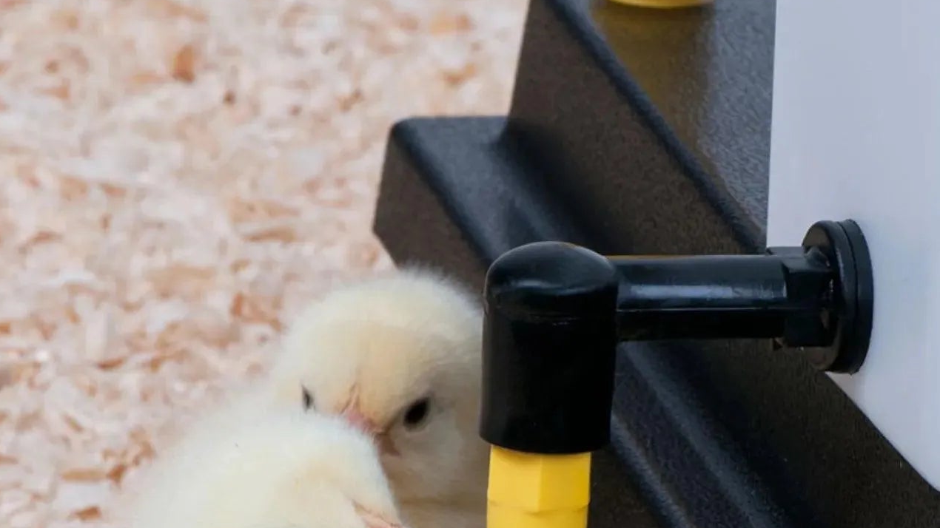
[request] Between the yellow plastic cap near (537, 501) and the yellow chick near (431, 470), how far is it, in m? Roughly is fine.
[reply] 0.09 m
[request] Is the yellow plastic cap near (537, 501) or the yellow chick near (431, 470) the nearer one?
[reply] the yellow plastic cap
